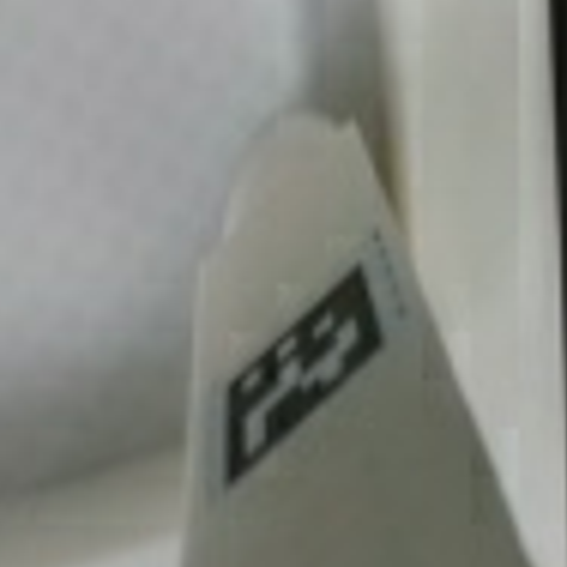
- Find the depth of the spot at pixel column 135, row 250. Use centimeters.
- About 19.6 cm
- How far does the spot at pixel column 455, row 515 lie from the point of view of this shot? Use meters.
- About 0.080 m
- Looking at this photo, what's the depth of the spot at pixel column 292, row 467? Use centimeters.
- About 10.2 cm
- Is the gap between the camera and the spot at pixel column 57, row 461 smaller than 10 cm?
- Nope
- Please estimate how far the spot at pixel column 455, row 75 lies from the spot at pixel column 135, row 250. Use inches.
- About 2.7 in
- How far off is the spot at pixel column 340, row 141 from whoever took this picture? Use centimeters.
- About 17.0 cm
